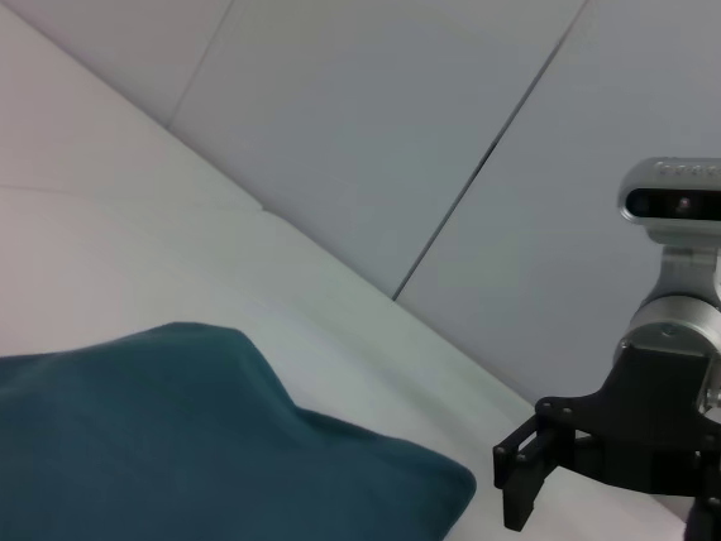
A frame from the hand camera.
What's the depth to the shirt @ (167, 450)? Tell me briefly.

Approximately 0.340 m.

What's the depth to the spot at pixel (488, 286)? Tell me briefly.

Approximately 0.875 m.

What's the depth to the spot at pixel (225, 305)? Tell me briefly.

Approximately 0.603 m.

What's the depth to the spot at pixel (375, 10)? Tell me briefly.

Approximately 0.903 m.

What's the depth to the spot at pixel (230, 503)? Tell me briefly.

Approximately 0.333 m.

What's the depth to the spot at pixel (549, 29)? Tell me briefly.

Approximately 0.838 m.

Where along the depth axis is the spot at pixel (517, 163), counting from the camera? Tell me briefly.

Close to 0.857 m.

